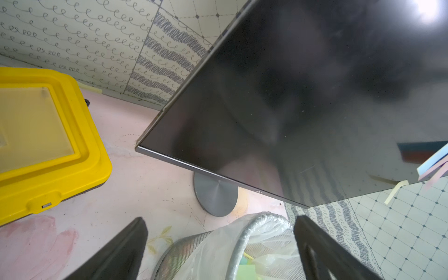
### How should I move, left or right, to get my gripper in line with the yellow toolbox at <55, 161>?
left

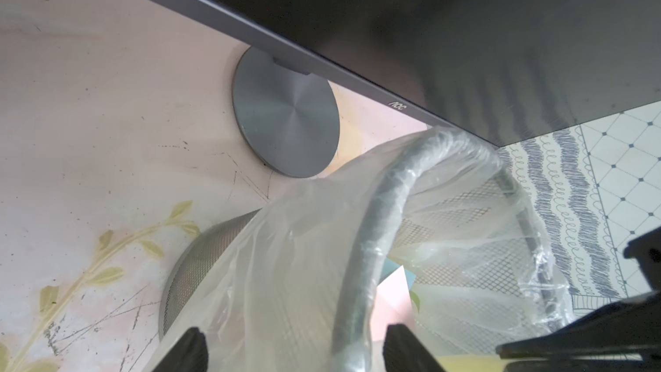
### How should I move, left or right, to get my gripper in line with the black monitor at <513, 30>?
right

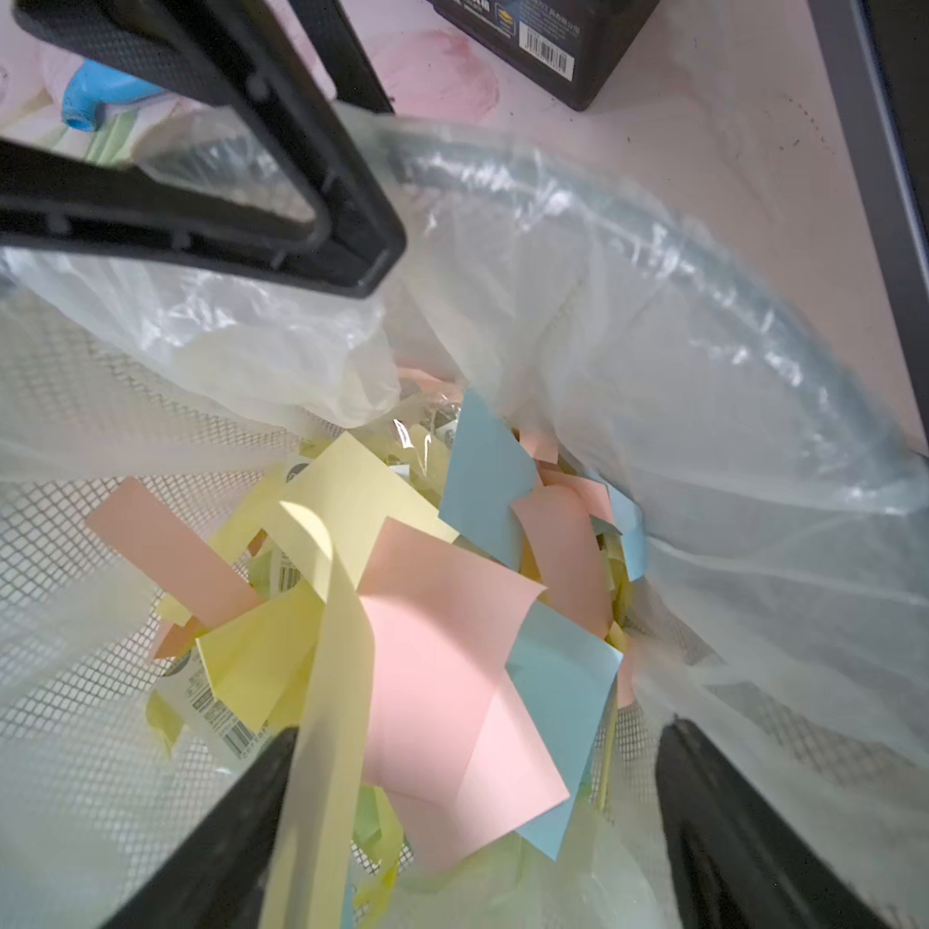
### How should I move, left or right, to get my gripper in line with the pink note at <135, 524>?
left

